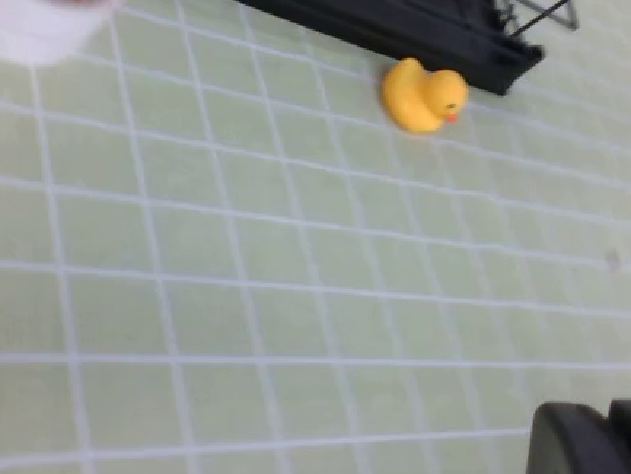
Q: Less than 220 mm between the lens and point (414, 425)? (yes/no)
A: No.
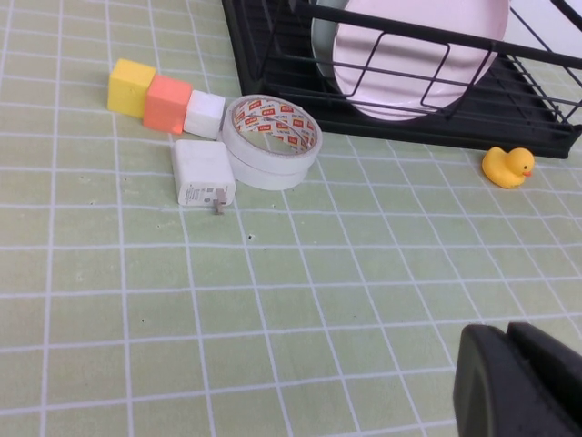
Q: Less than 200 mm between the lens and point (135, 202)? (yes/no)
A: No.
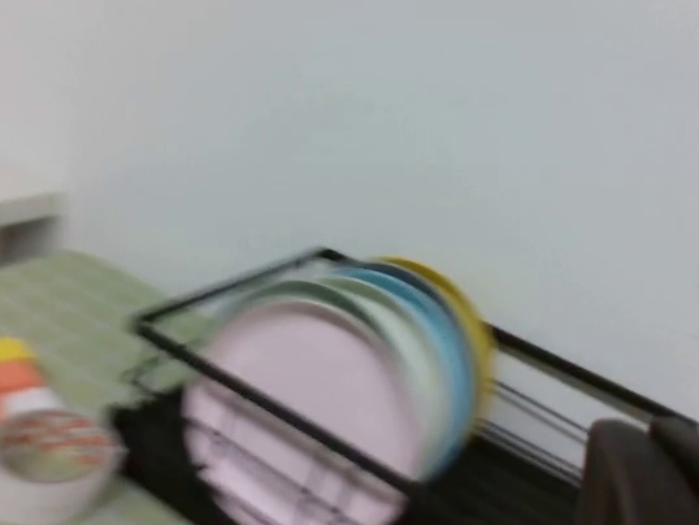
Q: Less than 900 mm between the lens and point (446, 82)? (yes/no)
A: Yes.
